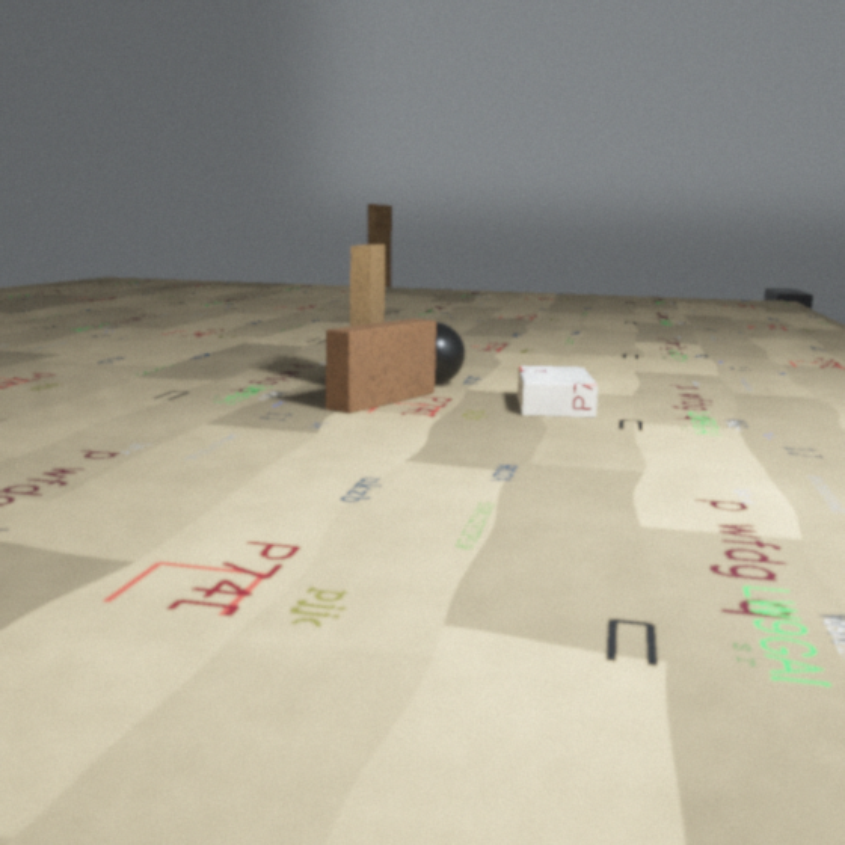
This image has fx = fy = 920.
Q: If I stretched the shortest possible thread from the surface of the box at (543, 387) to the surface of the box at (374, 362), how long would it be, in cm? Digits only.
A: 5.3
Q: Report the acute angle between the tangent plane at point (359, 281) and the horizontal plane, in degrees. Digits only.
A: 90
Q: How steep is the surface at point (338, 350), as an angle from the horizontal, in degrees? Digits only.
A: 90
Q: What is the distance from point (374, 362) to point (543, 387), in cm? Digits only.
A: 9.9
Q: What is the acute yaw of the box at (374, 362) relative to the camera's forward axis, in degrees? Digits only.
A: 35
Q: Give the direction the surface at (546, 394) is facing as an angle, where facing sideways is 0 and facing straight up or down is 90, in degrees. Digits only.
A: 0
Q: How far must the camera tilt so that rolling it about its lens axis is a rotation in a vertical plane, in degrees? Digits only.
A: 12
